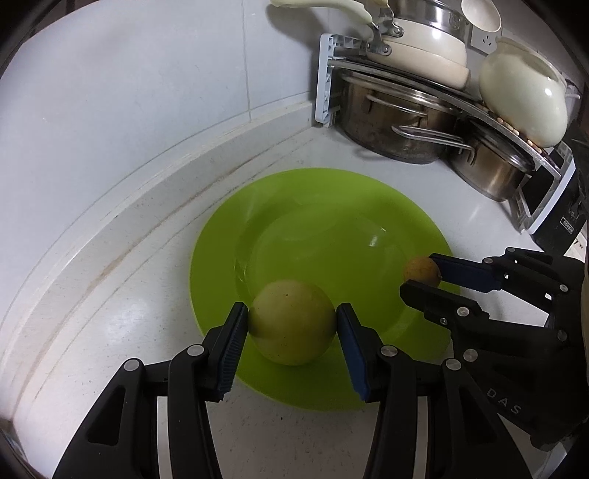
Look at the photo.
How far does point (249,107) sit from point (345,289)? Report lengths in cm. Digits only. 24
how far between point (183,118) and point (332,173)
Report lengths in cm. Digits only. 17
Is the separation between point (332,173) and the camera under 10 cm? Answer yes or no. no
what depth is point (345,289) at
Report lengths in cm. Digits only. 17
Which of point (305,329) or point (249,107) is the shorter distance from the camera? point (305,329)
From this vantage point, how far off is point (183,118)? Report lengths in cm. Digits only. 18
From the camera, how far is point (158,242)? Report lengths in cm. Digits only. 20
distance from camera to point (190,220)? Report lengths in cm. Digits only. 22
